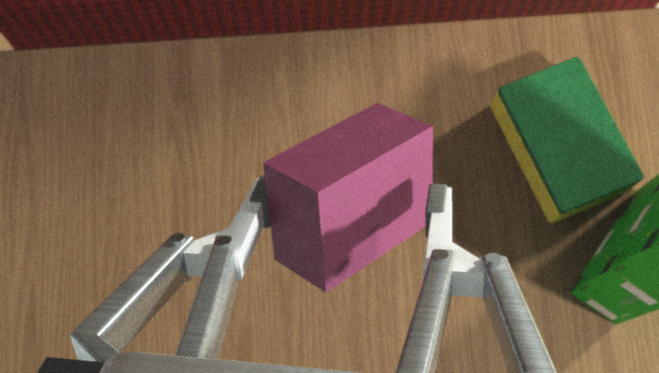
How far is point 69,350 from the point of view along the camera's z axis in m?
0.600

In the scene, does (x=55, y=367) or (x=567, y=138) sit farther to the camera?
(x=567, y=138)

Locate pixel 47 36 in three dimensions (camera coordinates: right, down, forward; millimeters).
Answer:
(-338, -179, 1025)

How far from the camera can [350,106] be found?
0.651 meters

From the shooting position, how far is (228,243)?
10.20 inches

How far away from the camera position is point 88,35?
1029 mm

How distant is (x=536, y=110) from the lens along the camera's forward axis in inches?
24.11

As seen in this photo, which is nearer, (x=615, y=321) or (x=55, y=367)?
(x=55, y=367)

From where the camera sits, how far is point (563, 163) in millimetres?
602

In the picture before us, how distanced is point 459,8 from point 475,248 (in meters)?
0.489

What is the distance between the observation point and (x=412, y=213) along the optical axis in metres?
0.298

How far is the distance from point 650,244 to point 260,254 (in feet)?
0.896

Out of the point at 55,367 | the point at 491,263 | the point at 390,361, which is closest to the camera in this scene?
the point at 55,367

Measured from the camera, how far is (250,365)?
0.193m

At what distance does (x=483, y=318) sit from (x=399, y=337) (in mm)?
61

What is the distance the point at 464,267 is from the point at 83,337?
10.8cm

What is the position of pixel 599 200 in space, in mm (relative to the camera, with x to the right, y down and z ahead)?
(192, 10, 608)
